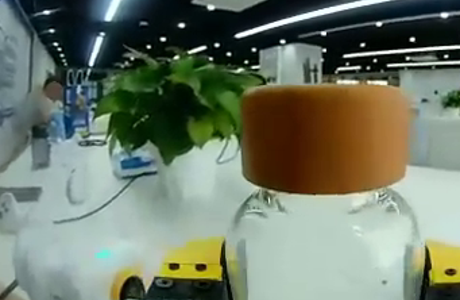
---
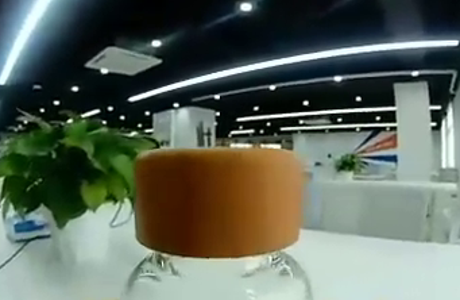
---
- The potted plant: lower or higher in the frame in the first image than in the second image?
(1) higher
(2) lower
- 1
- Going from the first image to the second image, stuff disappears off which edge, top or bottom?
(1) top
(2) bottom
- 2
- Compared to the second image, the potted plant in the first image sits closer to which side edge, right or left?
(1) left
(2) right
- 2
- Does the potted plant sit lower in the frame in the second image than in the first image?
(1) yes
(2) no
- 1
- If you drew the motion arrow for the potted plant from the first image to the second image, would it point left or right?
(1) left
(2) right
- 1
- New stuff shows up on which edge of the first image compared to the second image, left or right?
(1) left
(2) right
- 1
